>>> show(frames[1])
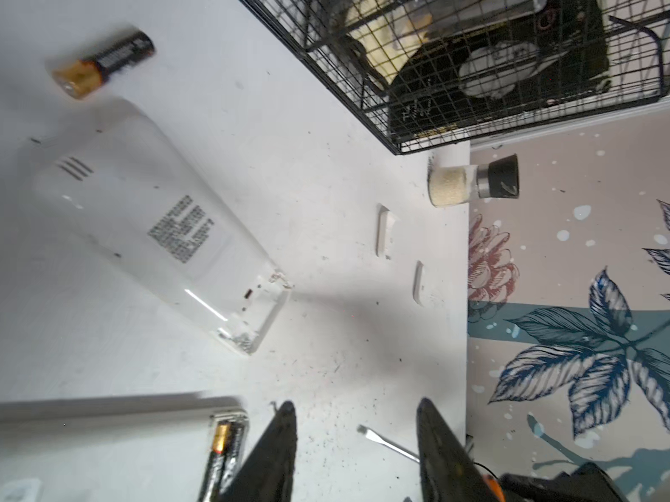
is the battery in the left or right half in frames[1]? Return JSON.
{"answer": "left"}

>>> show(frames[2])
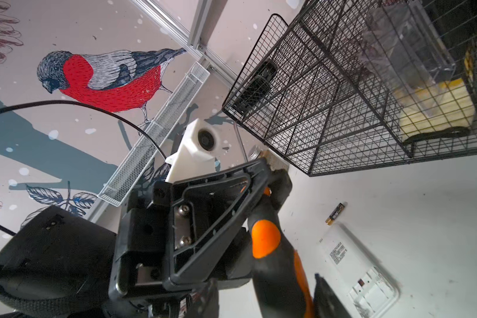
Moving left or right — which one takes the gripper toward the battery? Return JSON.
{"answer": "right"}

